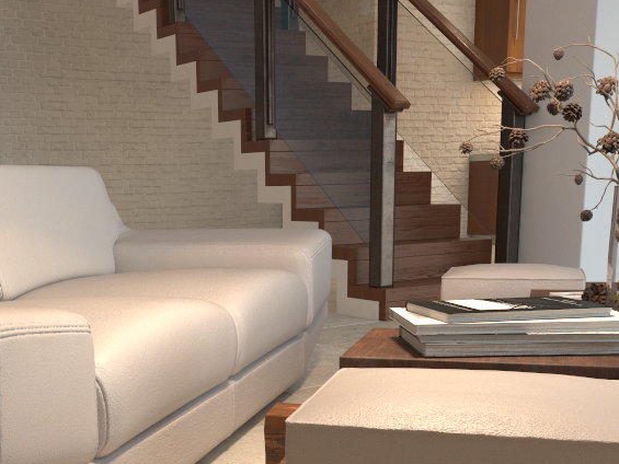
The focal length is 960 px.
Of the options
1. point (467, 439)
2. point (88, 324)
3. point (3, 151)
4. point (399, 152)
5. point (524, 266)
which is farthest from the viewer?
point (3, 151)

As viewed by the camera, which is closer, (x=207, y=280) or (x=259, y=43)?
(x=207, y=280)

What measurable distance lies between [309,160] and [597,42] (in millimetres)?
1513

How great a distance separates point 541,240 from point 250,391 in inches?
122

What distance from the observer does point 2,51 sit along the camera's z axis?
916 centimetres

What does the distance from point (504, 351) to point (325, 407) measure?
23.2 inches

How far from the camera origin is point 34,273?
274cm

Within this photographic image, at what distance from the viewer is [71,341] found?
1532mm

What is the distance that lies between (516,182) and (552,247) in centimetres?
41

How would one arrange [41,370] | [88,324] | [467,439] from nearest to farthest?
1. [467,439]
2. [41,370]
3. [88,324]

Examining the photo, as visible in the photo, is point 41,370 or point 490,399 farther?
point 41,370

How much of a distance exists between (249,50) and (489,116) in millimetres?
1411

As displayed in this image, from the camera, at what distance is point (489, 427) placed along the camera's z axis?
1089 mm

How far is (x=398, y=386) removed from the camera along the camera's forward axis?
1234mm

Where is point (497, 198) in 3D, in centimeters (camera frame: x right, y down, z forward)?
(101, -16, 543)

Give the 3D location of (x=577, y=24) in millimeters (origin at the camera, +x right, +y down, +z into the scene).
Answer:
(1308, -989, 5147)

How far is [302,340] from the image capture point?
125 inches

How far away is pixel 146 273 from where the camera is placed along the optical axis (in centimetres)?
283

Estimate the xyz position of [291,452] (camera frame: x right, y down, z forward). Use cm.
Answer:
(-2, 26, 113)

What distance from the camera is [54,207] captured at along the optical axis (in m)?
2.99

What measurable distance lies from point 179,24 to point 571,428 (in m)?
5.58

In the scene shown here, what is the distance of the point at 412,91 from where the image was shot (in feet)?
19.7

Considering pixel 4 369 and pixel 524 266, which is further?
pixel 524 266
